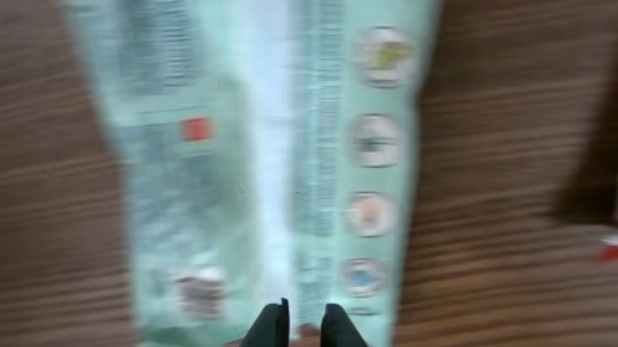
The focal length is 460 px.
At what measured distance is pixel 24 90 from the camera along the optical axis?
12.8 centimetres

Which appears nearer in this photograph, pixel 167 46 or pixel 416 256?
pixel 167 46

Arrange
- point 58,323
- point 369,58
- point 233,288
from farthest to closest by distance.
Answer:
point 58,323 > point 233,288 > point 369,58

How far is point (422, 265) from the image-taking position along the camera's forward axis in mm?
148

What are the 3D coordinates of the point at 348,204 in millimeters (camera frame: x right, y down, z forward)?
(10, 8, 117)

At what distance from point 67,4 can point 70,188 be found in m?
0.058

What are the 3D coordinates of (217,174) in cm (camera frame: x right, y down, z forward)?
(-2.4, 0.0, 11.7)

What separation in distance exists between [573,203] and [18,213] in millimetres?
175

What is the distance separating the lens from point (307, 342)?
0.170 meters

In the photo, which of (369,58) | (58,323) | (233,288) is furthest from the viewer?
(58,323)

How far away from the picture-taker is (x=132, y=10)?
101 millimetres

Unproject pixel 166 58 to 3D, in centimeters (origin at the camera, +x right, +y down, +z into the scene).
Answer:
(-3.4, -2.7, 10.6)

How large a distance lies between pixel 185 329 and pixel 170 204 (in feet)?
0.144

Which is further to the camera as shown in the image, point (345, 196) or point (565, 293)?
point (565, 293)

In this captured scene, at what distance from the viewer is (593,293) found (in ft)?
0.485

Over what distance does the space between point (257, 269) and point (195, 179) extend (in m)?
0.031

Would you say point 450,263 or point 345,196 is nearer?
point 345,196

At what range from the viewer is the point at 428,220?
139 mm

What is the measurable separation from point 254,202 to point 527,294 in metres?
0.097

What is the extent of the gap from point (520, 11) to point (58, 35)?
0.388ft

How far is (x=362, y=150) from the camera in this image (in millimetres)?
111

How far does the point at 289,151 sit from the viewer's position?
11.2 centimetres

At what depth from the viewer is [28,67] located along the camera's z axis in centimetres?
12.4
